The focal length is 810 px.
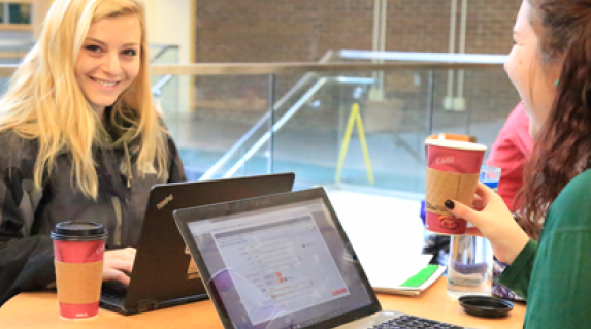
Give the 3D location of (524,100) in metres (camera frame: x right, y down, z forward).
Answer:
(0.32, -0.09, 1.17)

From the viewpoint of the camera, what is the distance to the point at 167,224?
144cm

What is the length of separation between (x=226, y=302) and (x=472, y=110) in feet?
18.2

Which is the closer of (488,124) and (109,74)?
(109,74)

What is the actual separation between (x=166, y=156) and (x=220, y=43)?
9082mm

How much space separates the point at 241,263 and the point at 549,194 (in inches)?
18.7

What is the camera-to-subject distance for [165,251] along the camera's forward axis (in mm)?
1458

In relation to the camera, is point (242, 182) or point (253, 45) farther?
point (253, 45)

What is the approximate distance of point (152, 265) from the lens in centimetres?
146

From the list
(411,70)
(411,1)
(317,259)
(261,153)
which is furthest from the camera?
(411,1)

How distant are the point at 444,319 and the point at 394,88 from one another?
4906 millimetres

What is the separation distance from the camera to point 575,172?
1.03 m

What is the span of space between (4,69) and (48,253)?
160 centimetres

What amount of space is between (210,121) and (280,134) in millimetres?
466

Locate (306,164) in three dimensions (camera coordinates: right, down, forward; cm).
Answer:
(8, 0, 608)

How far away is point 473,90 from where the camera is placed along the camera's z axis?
6562 millimetres

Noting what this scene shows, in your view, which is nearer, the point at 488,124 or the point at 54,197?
the point at 54,197

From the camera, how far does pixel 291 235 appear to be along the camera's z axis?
138cm

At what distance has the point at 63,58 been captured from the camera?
6.27 ft

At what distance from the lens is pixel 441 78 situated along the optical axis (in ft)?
21.0

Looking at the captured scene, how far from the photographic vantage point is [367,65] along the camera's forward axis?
5465 millimetres

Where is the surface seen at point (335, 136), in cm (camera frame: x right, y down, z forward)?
(31, -22, 637)

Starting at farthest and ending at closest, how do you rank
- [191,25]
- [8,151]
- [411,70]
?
[191,25] > [411,70] > [8,151]
